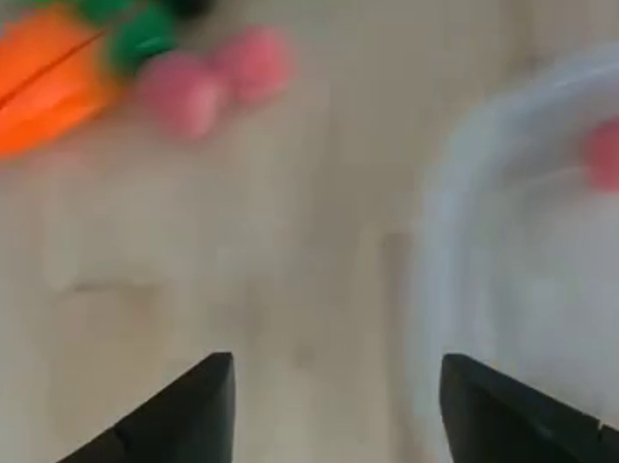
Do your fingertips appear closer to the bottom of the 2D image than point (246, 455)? No
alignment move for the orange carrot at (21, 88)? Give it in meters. Left: 0.101 metres, up: 0.049 metres
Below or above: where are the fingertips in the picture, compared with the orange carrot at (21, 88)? Below
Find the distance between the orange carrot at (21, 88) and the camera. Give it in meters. Approx. 0.187 metres
